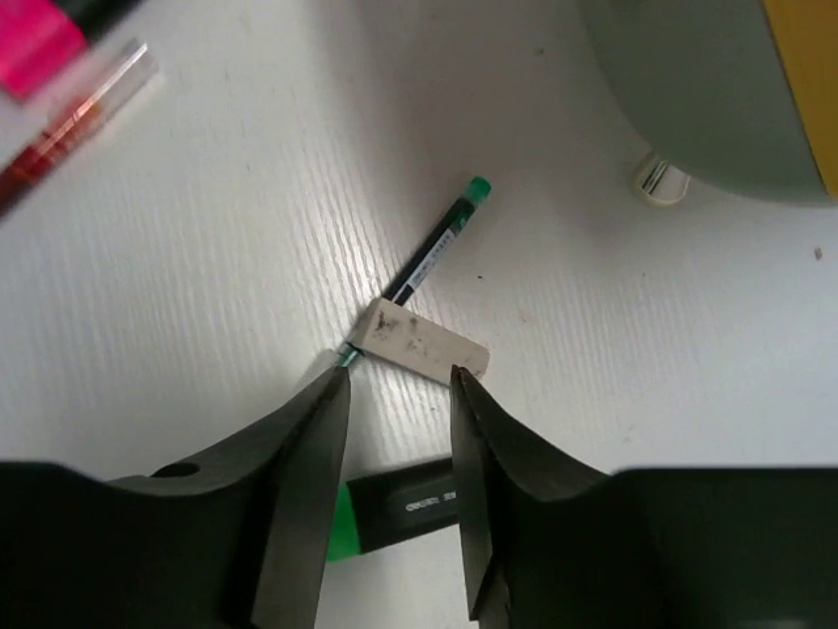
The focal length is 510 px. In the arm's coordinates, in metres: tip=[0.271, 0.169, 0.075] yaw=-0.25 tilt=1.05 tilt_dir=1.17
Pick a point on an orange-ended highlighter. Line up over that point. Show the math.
Orange-ended highlighter: pixel (83, 117)
Going straight down, the gripper lands at: (364, 384)
Error right in the image: about -0.108 m
Error up in the image: about 0.095 m
Image right, in the arm's axes = (cos(yaw), sin(yaw)) = (cos(-0.25), sin(-0.25)) = (0.969, -0.247)
Image up, in the arm's axes = (-sin(yaw), cos(yaw)) = (0.247, 0.969)
Move = error right * image right + error up * image up = -0.108 * (0.969, -0.247) + 0.095 * (0.247, 0.969) = (-0.081, 0.119) m
Goal = tip + move = (0.271, 0.169) + (-0.081, 0.119) = (0.190, 0.288) m
Distance to move = sqrt((-0.081)^2 + 0.119^2) = 0.144 m
Lined up before the move (within 0.02 m)? 0.144 >= 0.02, so no
